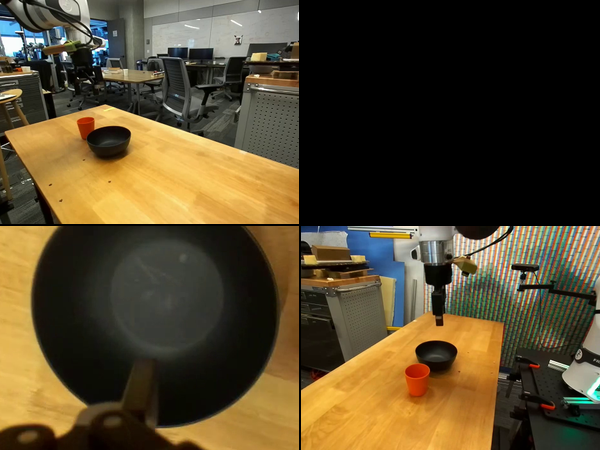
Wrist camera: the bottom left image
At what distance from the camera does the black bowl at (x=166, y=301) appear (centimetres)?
38.5
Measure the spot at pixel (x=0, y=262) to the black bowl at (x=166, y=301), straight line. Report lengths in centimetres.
14.3
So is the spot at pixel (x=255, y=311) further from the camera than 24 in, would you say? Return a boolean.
false
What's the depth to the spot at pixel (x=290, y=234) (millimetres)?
352
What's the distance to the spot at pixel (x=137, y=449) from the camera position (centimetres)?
10.4
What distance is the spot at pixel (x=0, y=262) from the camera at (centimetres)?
40.5
